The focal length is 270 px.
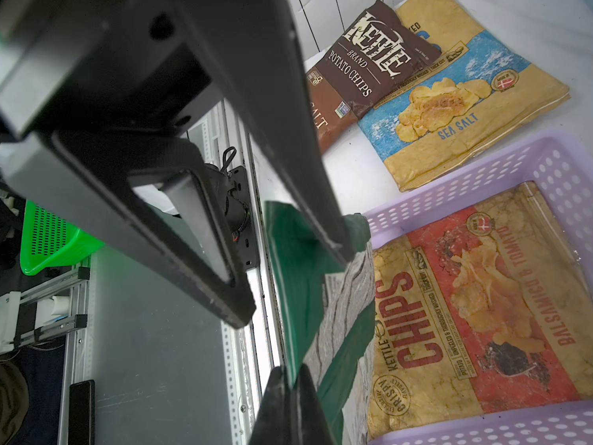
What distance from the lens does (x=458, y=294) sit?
0.332 meters

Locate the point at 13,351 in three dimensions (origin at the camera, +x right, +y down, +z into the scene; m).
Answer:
(-0.785, 0.334, 0.703)

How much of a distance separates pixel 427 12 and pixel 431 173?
26.4cm

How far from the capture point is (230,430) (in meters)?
0.416

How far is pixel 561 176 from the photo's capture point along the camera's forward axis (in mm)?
288

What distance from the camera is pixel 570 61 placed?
36.3 centimetres

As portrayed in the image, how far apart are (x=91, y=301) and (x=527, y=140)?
0.861 m

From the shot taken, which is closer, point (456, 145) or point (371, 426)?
point (371, 426)

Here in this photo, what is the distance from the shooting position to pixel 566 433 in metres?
0.245

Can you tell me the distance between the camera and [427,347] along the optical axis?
33.8 cm

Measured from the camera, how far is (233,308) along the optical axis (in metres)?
0.102

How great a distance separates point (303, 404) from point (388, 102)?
438 mm

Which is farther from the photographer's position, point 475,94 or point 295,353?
point 475,94

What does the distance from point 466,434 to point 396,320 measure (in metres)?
0.126

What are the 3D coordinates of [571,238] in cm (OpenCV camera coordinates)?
(30.6, 1.7, 30.5)

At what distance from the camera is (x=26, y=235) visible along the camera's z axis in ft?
2.156

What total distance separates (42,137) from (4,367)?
41.42 inches

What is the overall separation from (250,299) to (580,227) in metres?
0.368

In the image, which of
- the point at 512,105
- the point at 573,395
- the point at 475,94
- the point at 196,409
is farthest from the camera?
the point at 196,409

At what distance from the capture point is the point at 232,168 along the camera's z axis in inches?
21.86

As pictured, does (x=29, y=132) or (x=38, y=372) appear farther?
(x=38, y=372)

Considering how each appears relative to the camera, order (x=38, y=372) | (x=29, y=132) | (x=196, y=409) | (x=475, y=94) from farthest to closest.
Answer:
(x=38, y=372) > (x=196, y=409) > (x=475, y=94) > (x=29, y=132)

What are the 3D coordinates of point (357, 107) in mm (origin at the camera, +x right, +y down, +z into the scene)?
(95, -170, 428)
